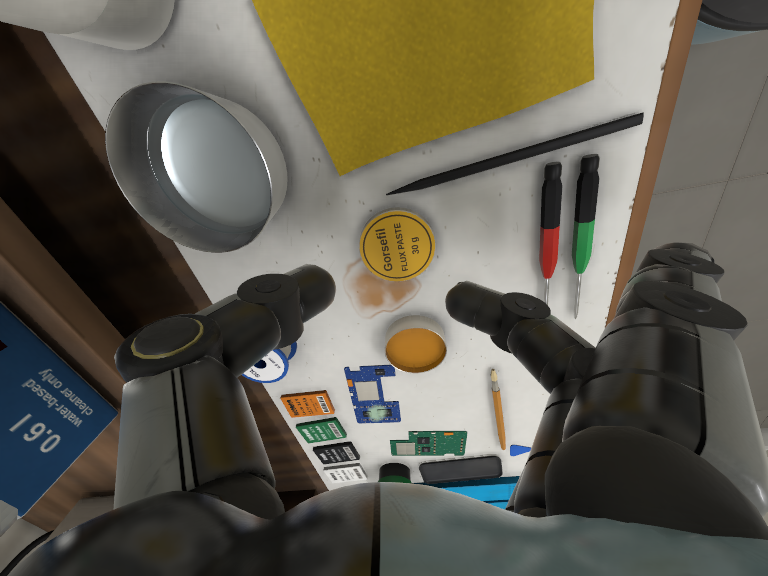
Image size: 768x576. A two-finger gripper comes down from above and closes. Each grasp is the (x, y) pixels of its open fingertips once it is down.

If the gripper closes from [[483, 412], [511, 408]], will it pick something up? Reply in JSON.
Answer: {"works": true}

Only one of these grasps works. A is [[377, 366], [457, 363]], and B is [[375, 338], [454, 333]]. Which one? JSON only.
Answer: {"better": "B", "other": "slips"}

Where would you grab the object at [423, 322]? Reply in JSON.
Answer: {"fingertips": [[372, 344], [458, 338]]}

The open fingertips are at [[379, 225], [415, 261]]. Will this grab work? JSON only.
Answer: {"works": false, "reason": "too_narrow"}

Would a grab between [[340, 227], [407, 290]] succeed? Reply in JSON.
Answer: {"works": false, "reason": "slips"}

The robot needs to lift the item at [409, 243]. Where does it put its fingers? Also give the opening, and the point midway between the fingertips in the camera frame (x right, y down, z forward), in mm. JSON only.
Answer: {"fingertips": [[346, 245], [449, 243]], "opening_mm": 75, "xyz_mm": [10, -31, 206]}

